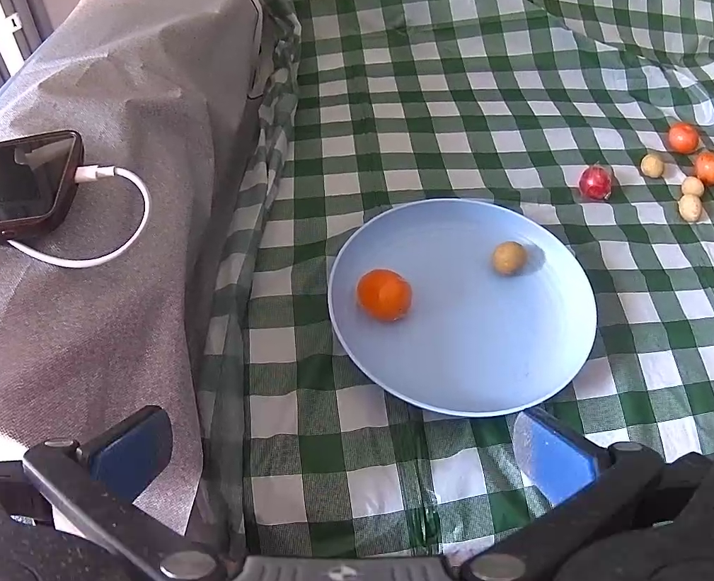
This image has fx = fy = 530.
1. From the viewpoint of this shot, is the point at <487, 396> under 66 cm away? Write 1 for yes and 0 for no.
1
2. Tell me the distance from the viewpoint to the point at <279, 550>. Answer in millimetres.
291 mm.
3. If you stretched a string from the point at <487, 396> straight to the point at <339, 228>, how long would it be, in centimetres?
19.2 cm.
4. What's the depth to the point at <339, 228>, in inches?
17.5 in.
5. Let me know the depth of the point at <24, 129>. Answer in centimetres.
28.2 cm.
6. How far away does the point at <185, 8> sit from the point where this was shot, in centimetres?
41.7 cm.
